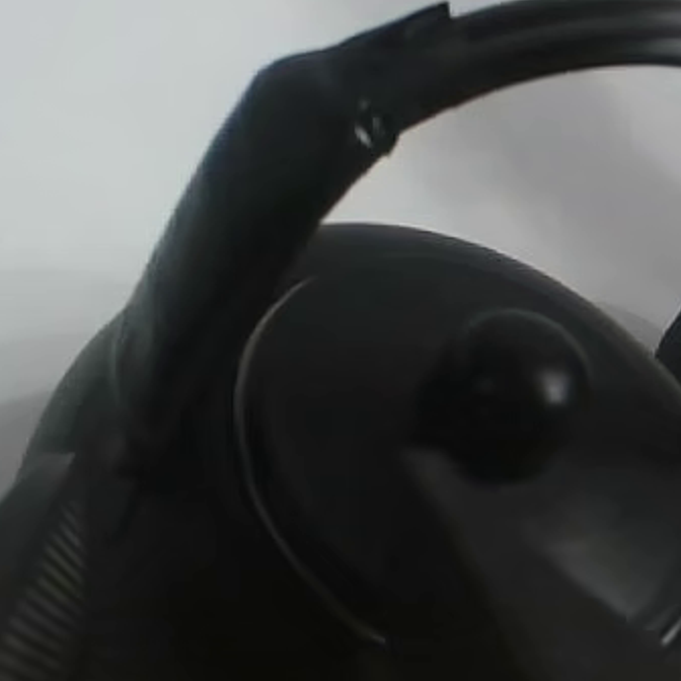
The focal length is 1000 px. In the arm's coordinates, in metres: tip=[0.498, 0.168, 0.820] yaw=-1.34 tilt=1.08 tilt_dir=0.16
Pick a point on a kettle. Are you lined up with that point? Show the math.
Kettle: at (361, 517)
Going straight down, the gripper lands at: (203, 609)
Error right in the picture ≈ 0.020 m
Error up in the picture ≈ 0.010 m
Picture right, in the arm's axes = (cos(yaw), sin(yaw)) = (cos(-1.34), sin(-1.34)) = (0.229, -0.973)
Picture up, in the arm's axes = (-sin(yaw), cos(yaw)) = (0.973, 0.229)
Move = error right × picture right + error up × picture up = 0.020 × (0.229, -0.973) + 0.010 × (0.973, 0.229) = (0.014, -0.017) m
New position = tip + move = (0.498, 0.168) + (0.014, -0.017) = (0.512, 0.151) m
Length of the move = √(0.014² + (-0.017)²) = 0.022 m
Lined up (within 0.02 m)? 0.022 ≥ 0.02, so no
